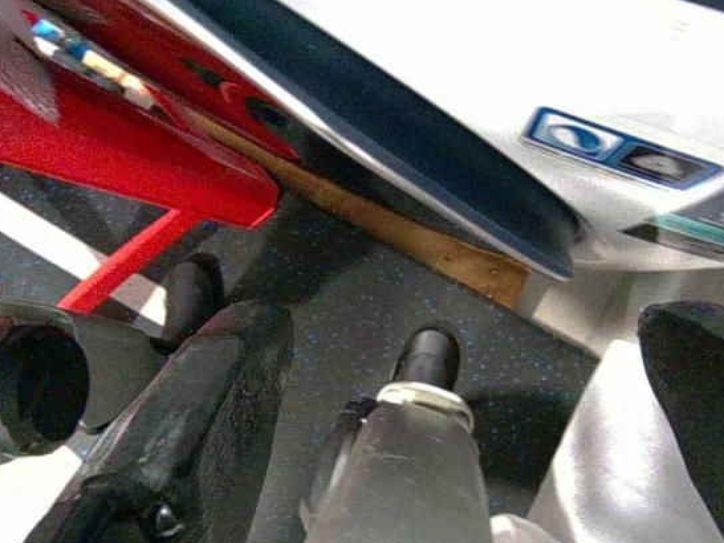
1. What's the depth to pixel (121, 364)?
19.0 inches.
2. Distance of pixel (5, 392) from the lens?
13.2 inches.
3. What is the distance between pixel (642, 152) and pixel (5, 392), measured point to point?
14.4 inches.
